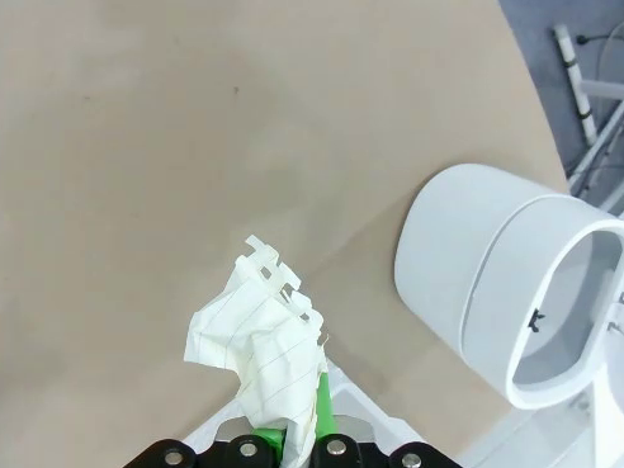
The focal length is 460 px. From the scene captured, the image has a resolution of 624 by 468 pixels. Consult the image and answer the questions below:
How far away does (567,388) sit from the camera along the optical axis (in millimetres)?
277

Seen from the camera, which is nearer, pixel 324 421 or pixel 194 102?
pixel 324 421

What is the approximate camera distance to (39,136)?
23.3 centimetres

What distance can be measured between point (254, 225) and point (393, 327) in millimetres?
156

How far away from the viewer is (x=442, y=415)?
1.467 feet

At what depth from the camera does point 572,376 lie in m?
0.283

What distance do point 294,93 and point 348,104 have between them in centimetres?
3.8

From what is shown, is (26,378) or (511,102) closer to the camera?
(26,378)

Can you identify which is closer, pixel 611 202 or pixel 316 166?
pixel 316 166

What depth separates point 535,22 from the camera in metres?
1.369

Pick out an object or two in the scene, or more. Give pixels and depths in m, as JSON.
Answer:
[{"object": "white bin", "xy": [510, 291], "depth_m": 0.237}]

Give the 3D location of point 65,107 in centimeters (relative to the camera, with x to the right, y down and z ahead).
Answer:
(-14.2, -7.5, 23.4)

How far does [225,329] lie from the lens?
111mm

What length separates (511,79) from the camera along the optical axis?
33.4cm

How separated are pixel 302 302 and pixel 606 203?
2.175 meters

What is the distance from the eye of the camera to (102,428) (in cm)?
31.3

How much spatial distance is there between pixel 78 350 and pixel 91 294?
46mm

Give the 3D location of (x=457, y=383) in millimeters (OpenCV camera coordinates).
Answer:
(149, 151, 438)
